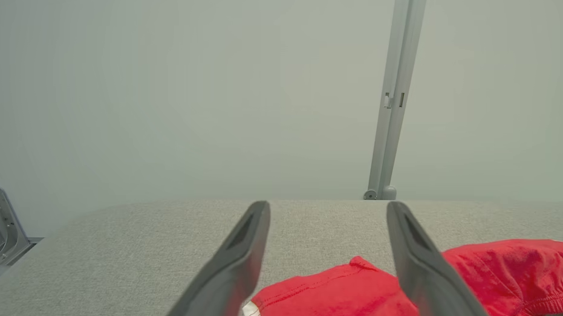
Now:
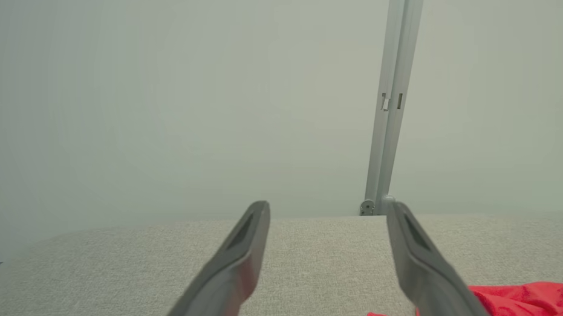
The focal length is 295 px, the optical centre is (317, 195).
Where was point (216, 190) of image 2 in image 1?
[233, 176]
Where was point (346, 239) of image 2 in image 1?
[348, 215]
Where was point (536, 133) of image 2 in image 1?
[529, 131]
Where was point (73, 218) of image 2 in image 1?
[104, 199]
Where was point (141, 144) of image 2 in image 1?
[169, 133]
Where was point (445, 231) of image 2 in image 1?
[435, 212]
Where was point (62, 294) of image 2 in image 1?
[118, 248]
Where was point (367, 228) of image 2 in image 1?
[367, 208]
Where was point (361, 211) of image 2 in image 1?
[364, 198]
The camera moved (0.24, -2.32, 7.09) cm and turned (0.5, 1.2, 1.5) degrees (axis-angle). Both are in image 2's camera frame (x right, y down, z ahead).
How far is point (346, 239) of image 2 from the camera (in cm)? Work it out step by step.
In image 1: (348, 215)
Lens distortion: small
With the camera's turn undone = (348, 215) rotated by (-0.5, -1.2, -1.5) degrees = (342, 217)
Disparity in y = 217 - 239 = -22 px
Pixels from centre = 217 - 195 = 22 px
Depth = (focal length * move down - pixels from centre * move ahead) / disparity = (295 * (-2.32) - 22 * 7.09) / (-22) = (-684.4 - 155.98) / (-22) = -840.38 / (-22) = 38.2 cm
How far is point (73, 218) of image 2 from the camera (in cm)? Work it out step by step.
In image 1: (104, 199)
Lens distortion: too large to triangulate
Depth: about 68.4 cm
